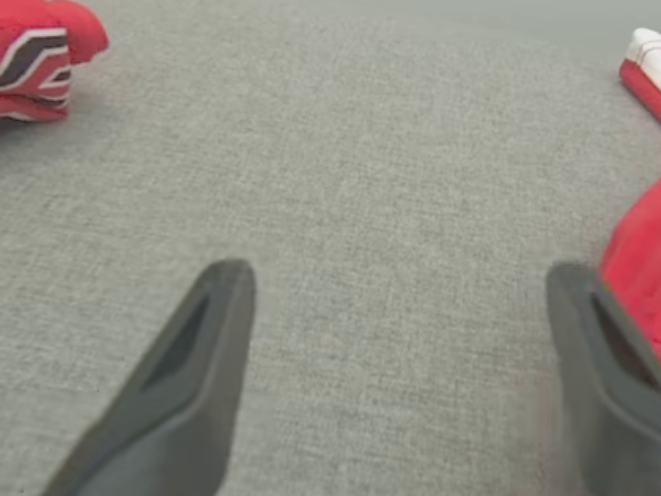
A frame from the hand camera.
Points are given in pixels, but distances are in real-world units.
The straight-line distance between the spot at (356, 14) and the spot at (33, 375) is 256 mm.
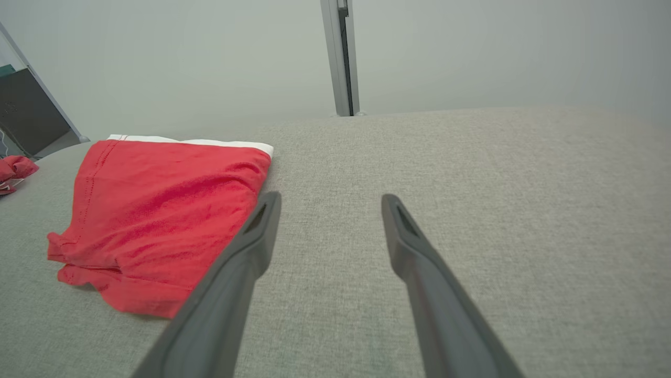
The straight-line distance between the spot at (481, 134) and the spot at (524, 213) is 135 mm.
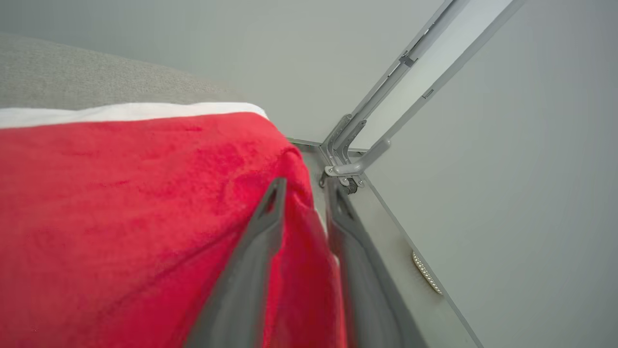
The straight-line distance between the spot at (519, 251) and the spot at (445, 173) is 219 mm.
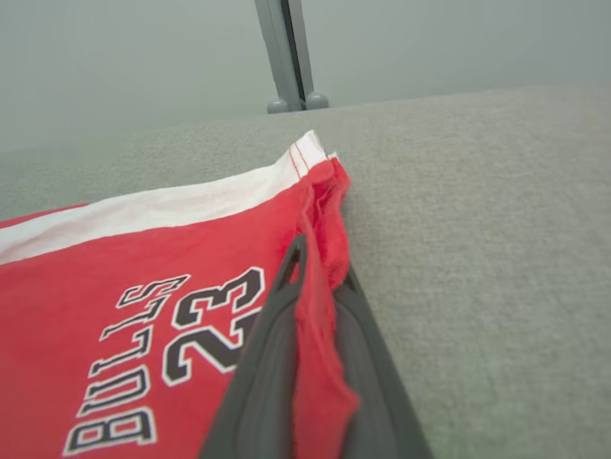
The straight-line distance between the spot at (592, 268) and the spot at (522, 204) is 42 mm.
